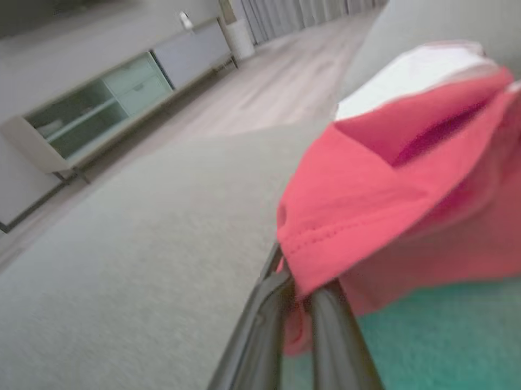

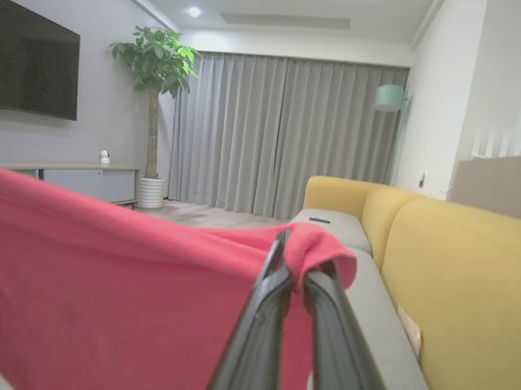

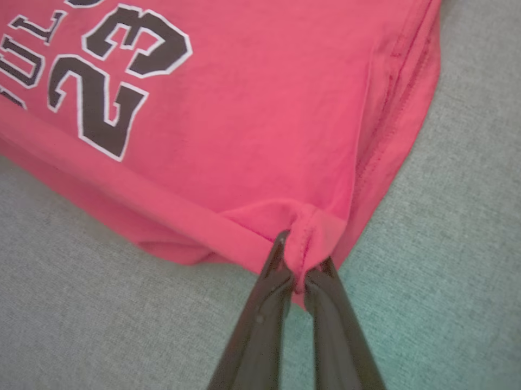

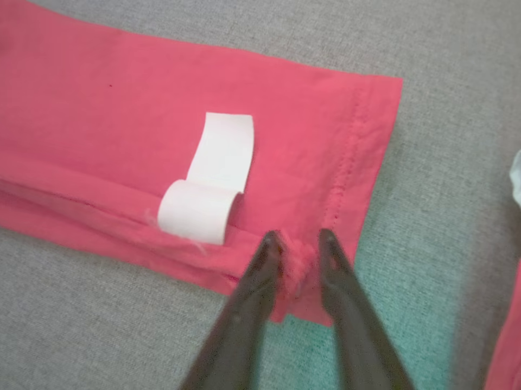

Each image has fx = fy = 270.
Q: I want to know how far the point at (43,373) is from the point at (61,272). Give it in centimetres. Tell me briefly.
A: About 4.9 cm.
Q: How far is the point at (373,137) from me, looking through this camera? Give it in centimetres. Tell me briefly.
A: Maybe 12.0 cm.
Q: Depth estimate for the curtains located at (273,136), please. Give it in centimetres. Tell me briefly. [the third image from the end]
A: The camera is 361.5 cm from the curtains located at (273,136).
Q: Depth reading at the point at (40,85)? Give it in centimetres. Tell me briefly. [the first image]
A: It's 194.6 cm away.
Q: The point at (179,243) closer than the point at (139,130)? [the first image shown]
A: yes
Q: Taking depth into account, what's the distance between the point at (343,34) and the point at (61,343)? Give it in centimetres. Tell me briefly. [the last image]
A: I'd say 22.3 cm.
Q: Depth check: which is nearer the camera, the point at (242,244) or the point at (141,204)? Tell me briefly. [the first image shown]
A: The point at (242,244) is closer.
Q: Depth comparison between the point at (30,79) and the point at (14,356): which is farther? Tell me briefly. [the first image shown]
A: My answer is the point at (30,79).
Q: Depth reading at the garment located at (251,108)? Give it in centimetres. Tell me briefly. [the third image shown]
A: It's 15.8 cm away.
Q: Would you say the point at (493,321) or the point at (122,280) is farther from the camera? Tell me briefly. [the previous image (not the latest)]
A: I think the point at (122,280).
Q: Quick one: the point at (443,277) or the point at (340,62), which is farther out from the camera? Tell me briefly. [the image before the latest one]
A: I'd go with the point at (340,62).
